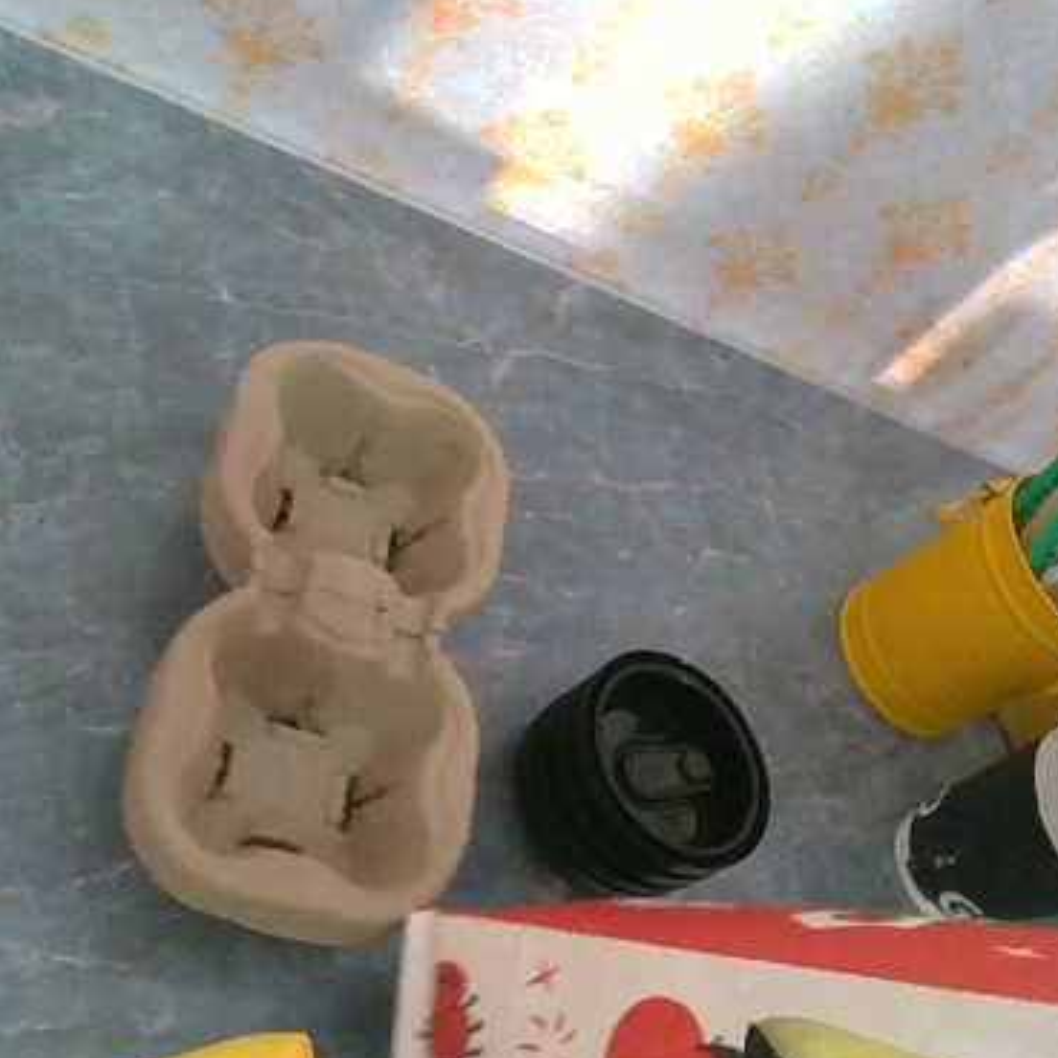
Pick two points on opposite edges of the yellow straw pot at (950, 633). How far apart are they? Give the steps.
Real size ≈ 8.6 cm
Opposite edges: (913, 552), (1007, 700)
Size in the image = √((1007 − 913)² + (700 − 552)²) = 175 px
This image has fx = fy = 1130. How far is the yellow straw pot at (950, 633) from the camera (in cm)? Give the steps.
Depth = focal length × real size ÷ size in the image = 1130 × 8.6 ÷ 175 = 55.5 cm
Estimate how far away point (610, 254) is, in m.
0.635
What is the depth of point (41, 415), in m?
0.430
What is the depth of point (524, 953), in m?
0.299
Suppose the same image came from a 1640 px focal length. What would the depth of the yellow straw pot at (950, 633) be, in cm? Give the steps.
Depth = focal length × real size ÷ size in the image = 1640 × 8.6 ÷ 175 = 80.6 cm
